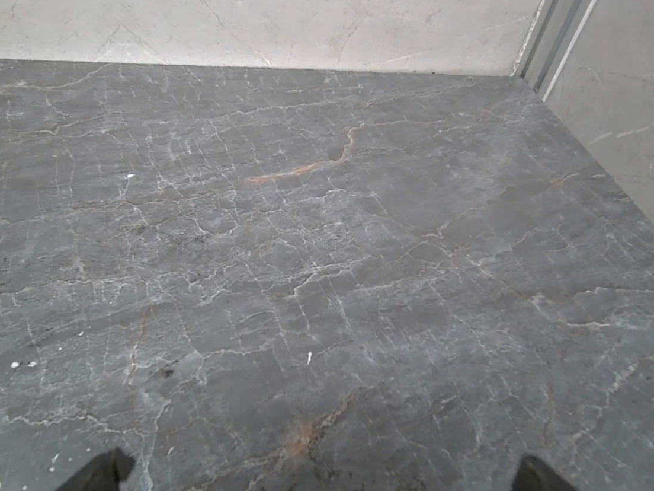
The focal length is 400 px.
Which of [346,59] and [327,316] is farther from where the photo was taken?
[346,59]

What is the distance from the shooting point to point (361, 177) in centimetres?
29.2

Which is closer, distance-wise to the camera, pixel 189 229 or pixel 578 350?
pixel 578 350

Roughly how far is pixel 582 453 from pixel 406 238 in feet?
0.440

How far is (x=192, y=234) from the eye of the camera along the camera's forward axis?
242mm

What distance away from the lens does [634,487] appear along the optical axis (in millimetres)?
172

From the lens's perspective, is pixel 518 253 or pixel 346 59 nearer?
pixel 518 253

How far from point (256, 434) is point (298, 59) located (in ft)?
1.185

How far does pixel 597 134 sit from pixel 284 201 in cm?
32.1

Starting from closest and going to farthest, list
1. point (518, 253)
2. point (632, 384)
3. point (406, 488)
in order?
point (406, 488)
point (632, 384)
point (518, 253)

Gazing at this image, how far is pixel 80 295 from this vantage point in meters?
0.209

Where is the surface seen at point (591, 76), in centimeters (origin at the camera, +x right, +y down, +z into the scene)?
(25.8, -15.5, 39.0)

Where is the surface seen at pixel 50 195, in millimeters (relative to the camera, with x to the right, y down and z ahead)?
(-178, -30, 253)

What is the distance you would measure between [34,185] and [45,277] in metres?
0.080

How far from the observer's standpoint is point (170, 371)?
0.187 meters

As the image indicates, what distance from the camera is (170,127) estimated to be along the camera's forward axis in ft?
1.031

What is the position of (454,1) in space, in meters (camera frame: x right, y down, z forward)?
(0.130, -0.234, 0.407)

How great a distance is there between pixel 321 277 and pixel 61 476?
0.466ft

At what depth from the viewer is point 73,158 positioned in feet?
0.918

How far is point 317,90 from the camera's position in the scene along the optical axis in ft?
1.216

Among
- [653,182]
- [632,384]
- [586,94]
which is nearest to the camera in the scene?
[632,384]

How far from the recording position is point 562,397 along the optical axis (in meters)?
0.195
